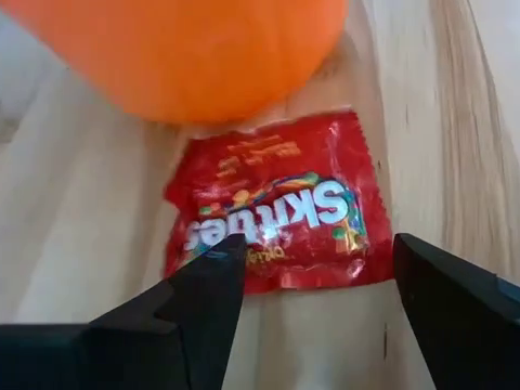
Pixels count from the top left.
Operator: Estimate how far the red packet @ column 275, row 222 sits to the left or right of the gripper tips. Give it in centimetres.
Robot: Roughly 1.7 cm left for the red packet @ column 275, row 222.
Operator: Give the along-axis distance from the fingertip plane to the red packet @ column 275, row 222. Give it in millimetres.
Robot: 8 mm.
